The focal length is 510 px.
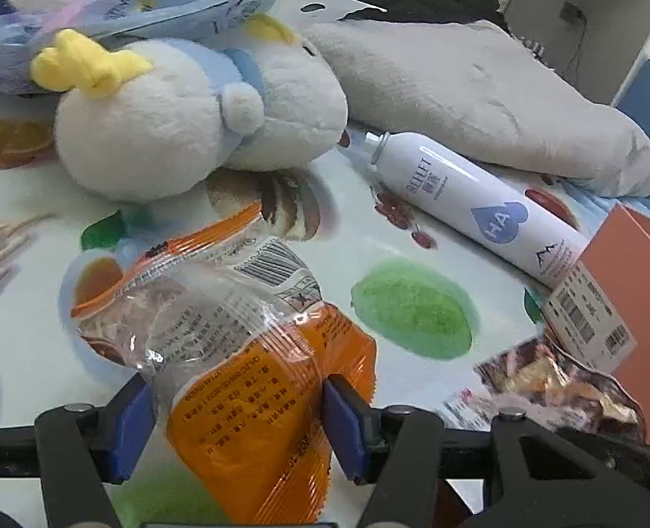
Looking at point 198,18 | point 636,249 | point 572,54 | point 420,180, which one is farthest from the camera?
point 572,54

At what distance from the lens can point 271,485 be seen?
0.437 ft

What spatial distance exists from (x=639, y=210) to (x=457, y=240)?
65.0cm

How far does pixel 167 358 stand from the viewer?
134mm

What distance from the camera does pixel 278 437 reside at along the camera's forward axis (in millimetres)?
134

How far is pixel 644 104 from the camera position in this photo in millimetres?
1639

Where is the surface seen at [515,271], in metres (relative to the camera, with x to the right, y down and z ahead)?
(0.174, 0.007, 0.438)

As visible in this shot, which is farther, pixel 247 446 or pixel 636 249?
pixel 636 249

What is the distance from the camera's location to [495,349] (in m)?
0.339

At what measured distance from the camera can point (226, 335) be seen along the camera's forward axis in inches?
5.36

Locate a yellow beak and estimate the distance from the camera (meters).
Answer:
(273, 30), 0.329 meters

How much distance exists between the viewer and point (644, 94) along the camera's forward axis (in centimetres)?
163.1

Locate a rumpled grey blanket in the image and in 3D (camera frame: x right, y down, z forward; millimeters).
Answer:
[477, 87], at (199, -220, 595)

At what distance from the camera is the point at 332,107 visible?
0.336 metres

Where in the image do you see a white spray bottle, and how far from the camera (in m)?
(477, 195), 0.412 m

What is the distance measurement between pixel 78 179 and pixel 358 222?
0.205 meters

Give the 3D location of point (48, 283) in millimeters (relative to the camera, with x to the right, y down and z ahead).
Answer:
(-135, 9, 222)

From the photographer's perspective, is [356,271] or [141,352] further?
[356,271]

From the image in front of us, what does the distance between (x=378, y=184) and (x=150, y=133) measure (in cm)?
25.0

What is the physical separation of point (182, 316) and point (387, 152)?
318 millimetres
